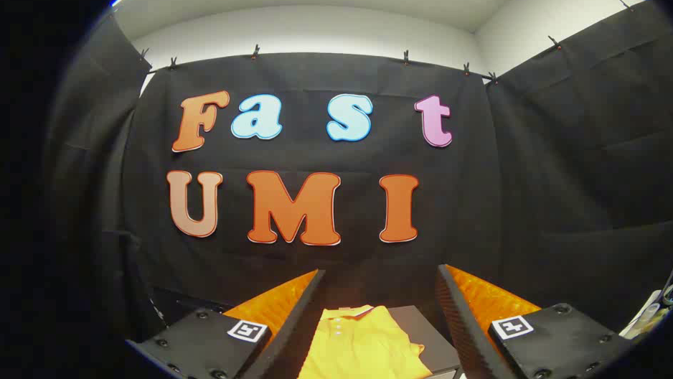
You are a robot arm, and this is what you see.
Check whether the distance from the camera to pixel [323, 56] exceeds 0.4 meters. Yes.
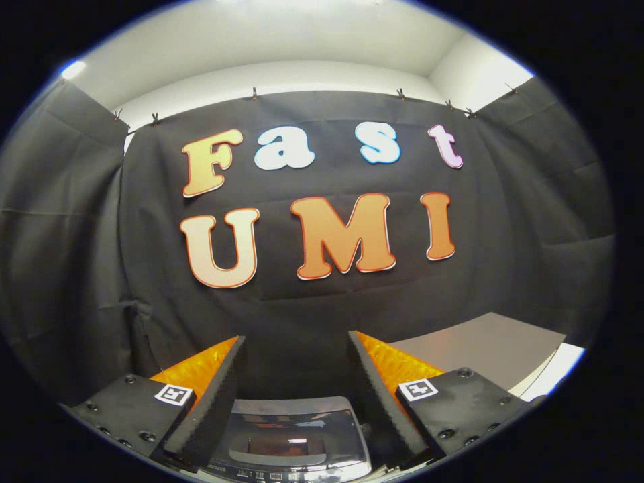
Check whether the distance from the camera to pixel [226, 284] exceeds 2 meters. No.
